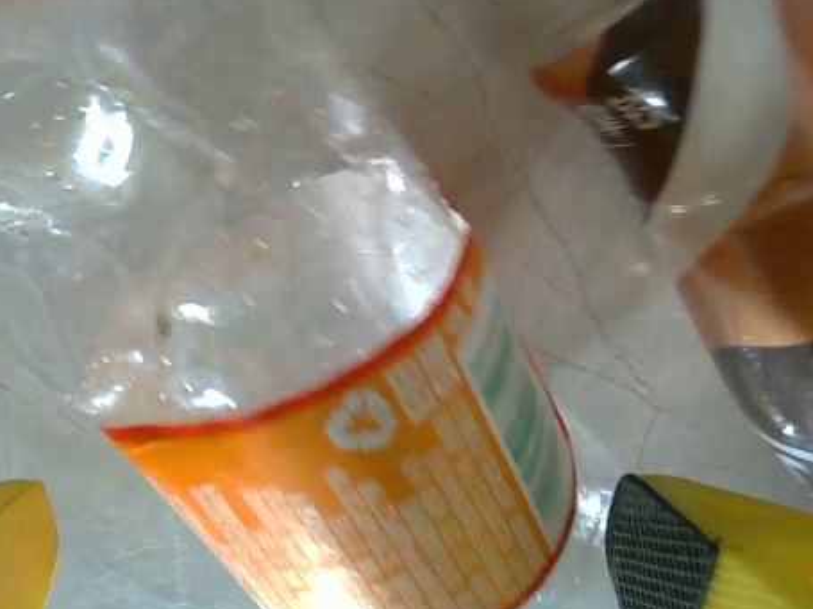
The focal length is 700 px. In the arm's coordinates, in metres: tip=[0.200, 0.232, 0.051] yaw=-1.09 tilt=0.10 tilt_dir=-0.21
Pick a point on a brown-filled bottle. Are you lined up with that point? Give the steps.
Brown-filled bottle: pixel (767, 250)
Spot straight below the gripper: (331, 515)
Gap right in the picture ≈ 0.052 m
Gap up in the picture ≈ 0.035 m
Picture right, in the arm's axes = (cos(yaw), sin(yaw)) = (cos(-1.09), sin(-1.09)) = (0.462, -0.887)
Picture up, in the arm's axes = (-sin(yaw), cos(yaw)) = (0.887, 0.462)
Move = gap right × picture right + gap up × picture up = 0.052 × (0.462, -0.887) + 0.035 × (0.887, 0.462) = (0.055, -0.030) m
New position = tip + move = (0.200, 0.232) + (0.055, -0.030) = (0.255, 0.202) m
Length of the move = √(0.055² + (-0.030)²) = 0.063 m
Lined up (within 0.02 m)? 0.063 ≥ 0.02, so no
